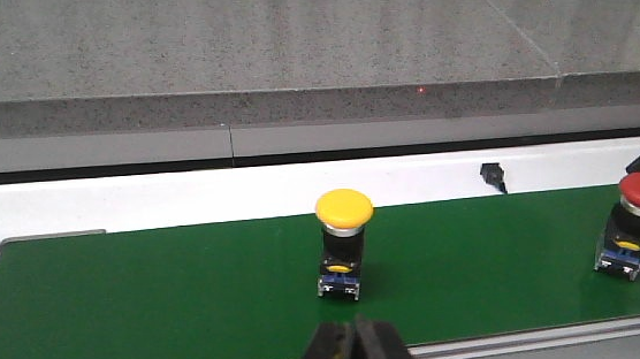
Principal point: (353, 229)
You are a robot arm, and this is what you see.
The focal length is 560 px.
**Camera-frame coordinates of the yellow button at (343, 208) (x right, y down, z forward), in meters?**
(-0.006, -0.014, 0.362)

